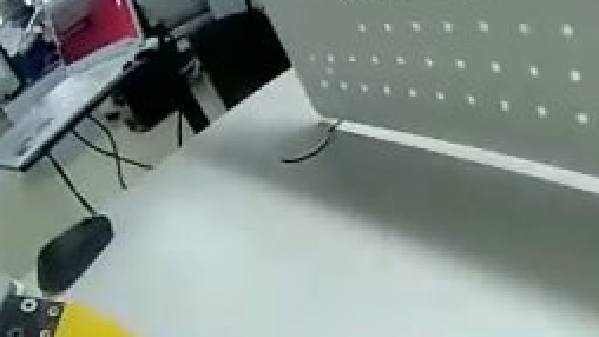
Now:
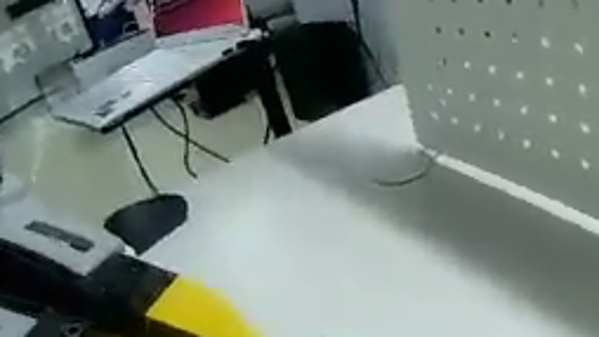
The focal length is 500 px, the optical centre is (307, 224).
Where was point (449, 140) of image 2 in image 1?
[349, 105]
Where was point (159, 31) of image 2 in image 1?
[67, 59]
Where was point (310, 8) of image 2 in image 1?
[222, 2]
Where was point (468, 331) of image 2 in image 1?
[396, 298]
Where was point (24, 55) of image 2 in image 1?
out of view
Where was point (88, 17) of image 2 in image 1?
[11, 57]
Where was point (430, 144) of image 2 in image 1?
[330, 114]
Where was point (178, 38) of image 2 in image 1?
[84, 62]
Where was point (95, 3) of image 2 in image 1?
[15, 41]
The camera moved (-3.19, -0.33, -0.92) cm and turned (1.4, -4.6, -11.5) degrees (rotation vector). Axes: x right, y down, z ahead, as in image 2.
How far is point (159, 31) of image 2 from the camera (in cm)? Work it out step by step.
Same point in image 1: (67, 59)
Lens distortion: too large to triangulate
Estimated depth ≈ 87.5 cm
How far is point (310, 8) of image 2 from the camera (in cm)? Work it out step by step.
Same point in image 1: (222, 2)
Lens distortion: too large to triangulate
Estimated depth ≈ 281.2 cm
